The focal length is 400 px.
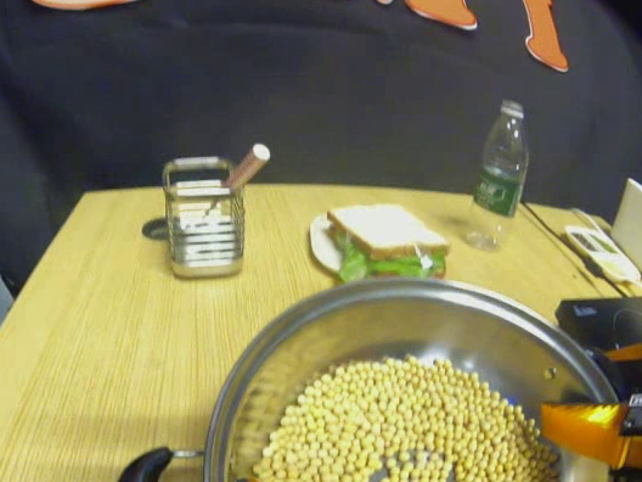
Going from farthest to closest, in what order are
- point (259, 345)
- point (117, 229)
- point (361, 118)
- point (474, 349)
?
point (361, 118), point (117, 229), point (474, 349), point (259, 345)

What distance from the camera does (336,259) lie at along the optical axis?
0.39 m

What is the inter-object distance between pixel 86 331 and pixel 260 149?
22.7cm

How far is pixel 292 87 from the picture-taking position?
1.821 ft

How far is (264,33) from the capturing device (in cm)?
49.4

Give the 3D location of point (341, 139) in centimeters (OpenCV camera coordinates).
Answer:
(4.5, -18.8, 62.7)

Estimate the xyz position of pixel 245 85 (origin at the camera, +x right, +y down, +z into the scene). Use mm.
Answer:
(-89, -266, 536)

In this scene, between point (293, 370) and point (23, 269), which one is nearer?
point (293, 370)

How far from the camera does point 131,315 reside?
285 millimetres

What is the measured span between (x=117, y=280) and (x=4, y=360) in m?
0.14

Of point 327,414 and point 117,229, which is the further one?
point 117,229

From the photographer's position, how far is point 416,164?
67.4 cm

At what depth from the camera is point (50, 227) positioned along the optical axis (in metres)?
0.62

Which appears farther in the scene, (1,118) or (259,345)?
(1,118)

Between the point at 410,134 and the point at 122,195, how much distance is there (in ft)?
1.62

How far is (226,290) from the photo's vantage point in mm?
338

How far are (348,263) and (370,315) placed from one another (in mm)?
121

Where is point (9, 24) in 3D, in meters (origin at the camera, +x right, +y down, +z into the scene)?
(-0.390, -0.412, 0.356)

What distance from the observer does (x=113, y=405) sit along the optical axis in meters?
0.20

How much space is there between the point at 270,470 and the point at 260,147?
0.27 m

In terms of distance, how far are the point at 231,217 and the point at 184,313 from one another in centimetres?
10.8

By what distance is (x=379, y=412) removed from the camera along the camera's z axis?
0.23 m

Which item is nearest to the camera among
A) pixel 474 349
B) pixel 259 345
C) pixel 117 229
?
pixel 259 345
